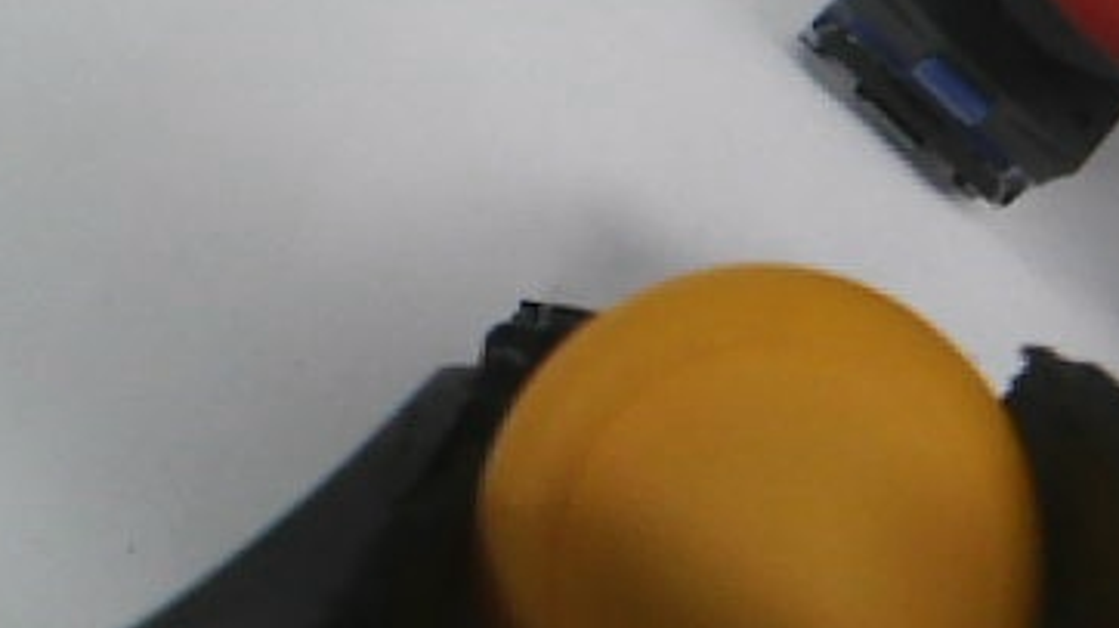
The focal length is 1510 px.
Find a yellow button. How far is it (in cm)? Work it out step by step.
Pixel: (758, 530)
Edges: (483, 567), (1037, 567)
Span in the image = 1037 - 483 = 554 px
Physical span ~ 3.8 cm
Distance = focal length * physical span / span in the image = 1510 * 3.8 / 554 = 10.4 cm
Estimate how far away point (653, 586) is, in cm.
9.7
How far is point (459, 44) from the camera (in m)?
0.18
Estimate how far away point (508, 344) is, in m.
0.13
